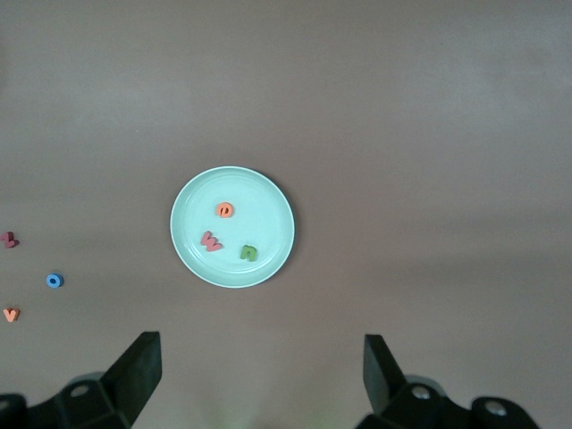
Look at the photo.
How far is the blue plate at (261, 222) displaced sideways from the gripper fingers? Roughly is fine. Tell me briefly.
Just about 29 millimeters left.
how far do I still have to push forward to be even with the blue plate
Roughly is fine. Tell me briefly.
Still 399 millimeters.
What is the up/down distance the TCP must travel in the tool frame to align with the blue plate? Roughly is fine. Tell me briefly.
You need 2 millimeters up.
